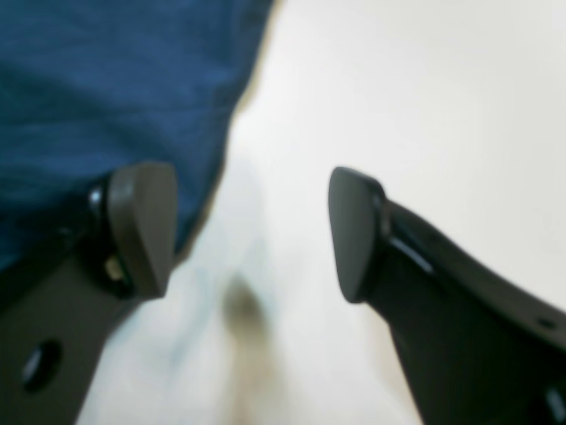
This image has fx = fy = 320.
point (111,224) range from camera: 7.4 centimeters.
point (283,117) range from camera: 16.4 centimeters.
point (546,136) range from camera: 16.9 centimeters.
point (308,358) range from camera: 14.8 centimeters.
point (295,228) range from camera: 15.8 centimeters.
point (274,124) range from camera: 16.3 centimeters.
